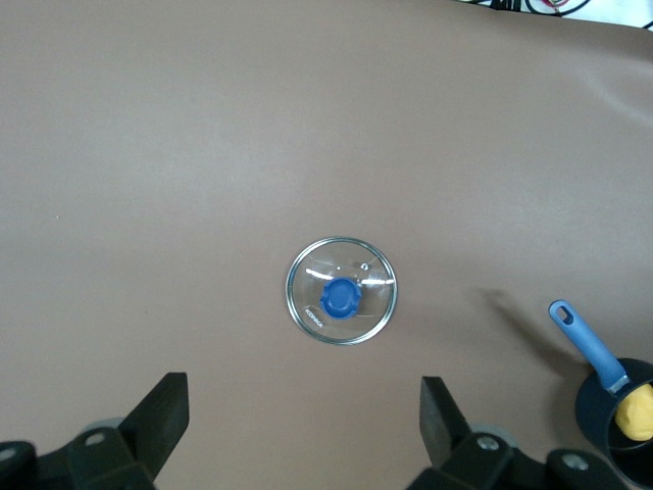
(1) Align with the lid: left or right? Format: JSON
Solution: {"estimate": "right"}
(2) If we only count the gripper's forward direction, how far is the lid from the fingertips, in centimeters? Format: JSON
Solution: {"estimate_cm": 39.9}
